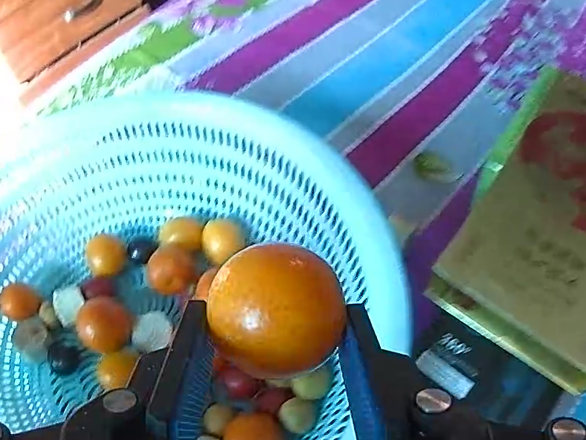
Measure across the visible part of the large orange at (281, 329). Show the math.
Actual size ≈ 3.4 cm
Opposite edges: (254, 246), (297, 376)
Size in the image = sqrt((297 - 254)^2 + (376 - 246)^2) = 137 px
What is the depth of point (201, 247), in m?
0.358
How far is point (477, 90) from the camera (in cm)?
46.7
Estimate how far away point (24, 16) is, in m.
0.917
